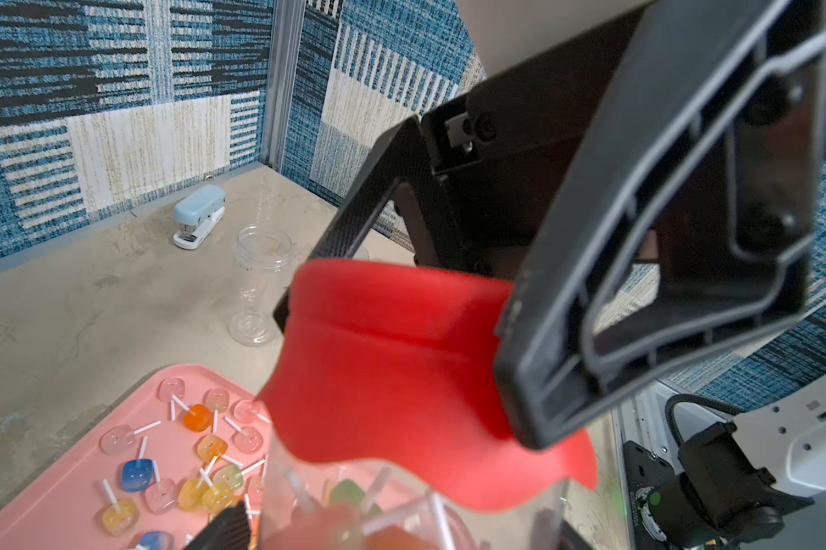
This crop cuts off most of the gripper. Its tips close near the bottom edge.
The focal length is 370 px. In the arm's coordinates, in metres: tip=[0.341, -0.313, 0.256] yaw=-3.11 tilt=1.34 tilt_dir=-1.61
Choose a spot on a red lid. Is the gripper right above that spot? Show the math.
Red lid: at (382, 387)
Going straight down, the gripper lands at: (392, 527)
Offset right in the picture ≈ -0.019 m
Offset up in the picture ≈ -0.004 m
Picture right, in the arm's axes = (cos(yaw), sin(yaw)) = (cos(-3.11), sin(-3.11)) = (-1.000, -0.032)
Picture up, in the arm's axes = (-sin(yaw), cos(yaw)) = (0.032, -1.000)
Move = offset right × picture right + offset up × picture up = -0.019 × (-1.000, -0.032) + (-0.004) × (0.032, -1.000) = (0.019, 0.005) m
Goal = tip + move = (0.341, -0.313) + (0.019, 0.005) = (0.360, -0.308) m
Distance to move = √(0.019² + 0.005²) = 0.01965 m
Lined up (within 0.02 m)? 0.01965 < 0.02, so yes
